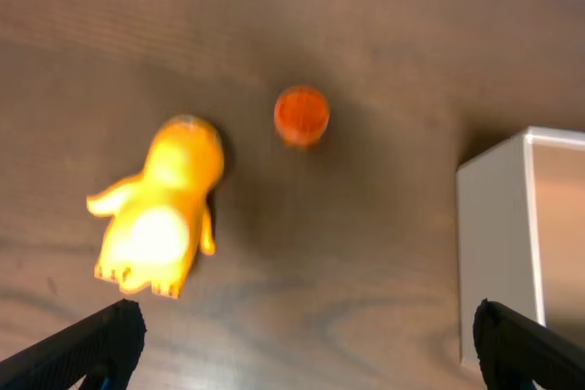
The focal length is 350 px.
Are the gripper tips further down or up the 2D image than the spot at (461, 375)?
up
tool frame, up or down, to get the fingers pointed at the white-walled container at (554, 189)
down
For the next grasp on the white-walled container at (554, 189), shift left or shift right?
right
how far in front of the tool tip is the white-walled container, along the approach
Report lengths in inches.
10.4 in
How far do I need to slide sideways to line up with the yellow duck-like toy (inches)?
left by 4.3 in
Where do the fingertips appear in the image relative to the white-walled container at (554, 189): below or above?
below
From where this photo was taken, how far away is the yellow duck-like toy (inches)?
10.1 in
